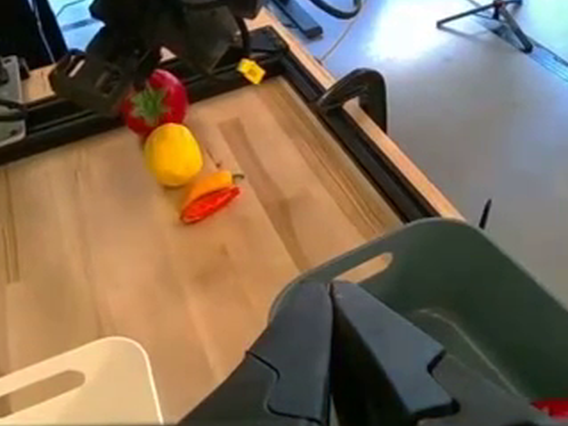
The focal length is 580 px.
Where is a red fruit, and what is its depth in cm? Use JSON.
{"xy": [154, 107], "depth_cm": 55.4}
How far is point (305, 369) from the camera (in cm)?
6.9
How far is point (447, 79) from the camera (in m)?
2.20
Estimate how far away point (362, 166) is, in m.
0.52
